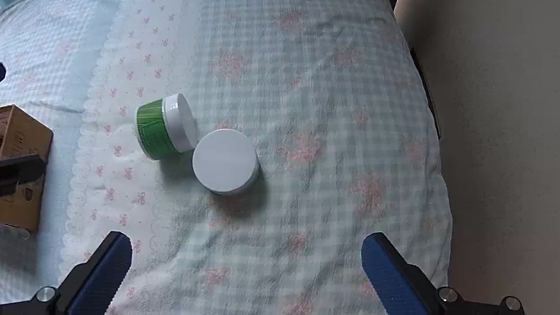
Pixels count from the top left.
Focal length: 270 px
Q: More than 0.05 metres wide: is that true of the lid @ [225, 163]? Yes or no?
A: yes
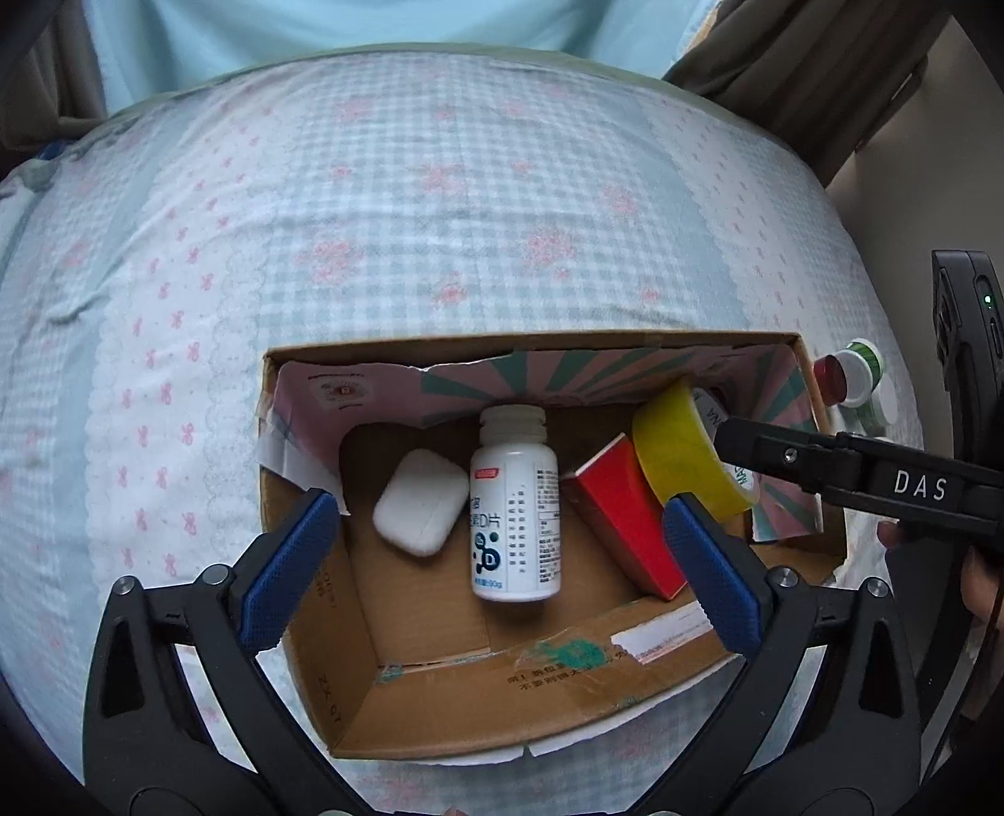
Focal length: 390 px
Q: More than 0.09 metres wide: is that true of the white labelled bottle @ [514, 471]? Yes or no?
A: no
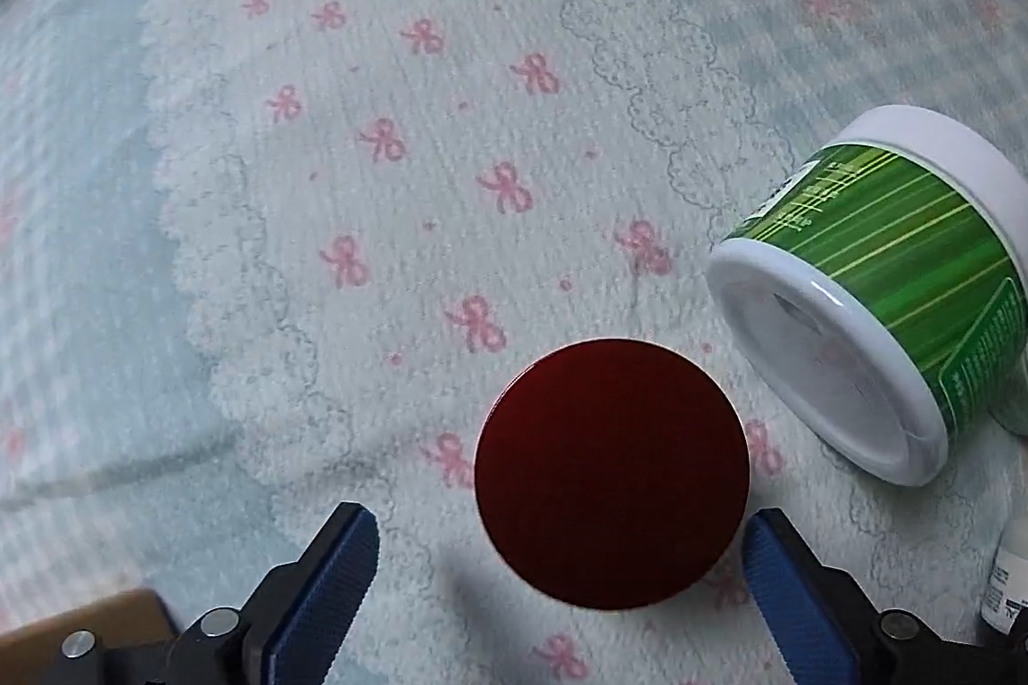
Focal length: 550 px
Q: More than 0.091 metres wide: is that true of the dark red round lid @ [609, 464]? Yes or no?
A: no
